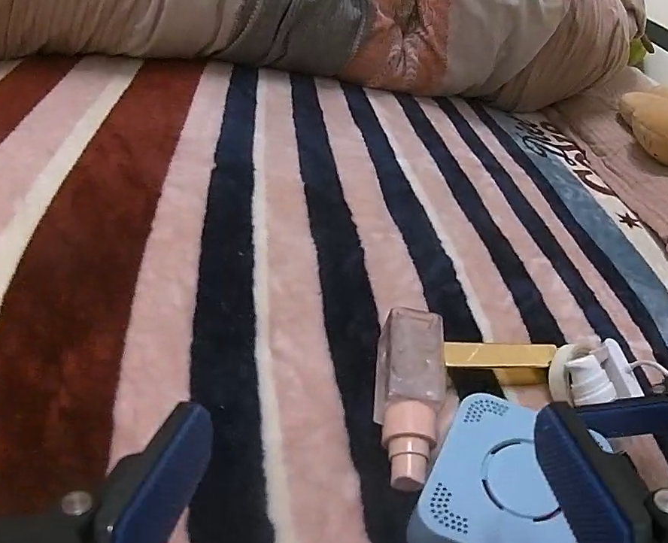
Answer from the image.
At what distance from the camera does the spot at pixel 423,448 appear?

Around 18.6 cm.

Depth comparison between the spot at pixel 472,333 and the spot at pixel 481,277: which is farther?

The farther one is the spot at pixel 481,277.

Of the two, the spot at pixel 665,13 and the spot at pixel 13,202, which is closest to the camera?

Pretty sure it's the spot at pixel 13,202.

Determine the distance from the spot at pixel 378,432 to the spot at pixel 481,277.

roughly 15.8 cm

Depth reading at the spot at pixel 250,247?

I'd say 27.9 cm.

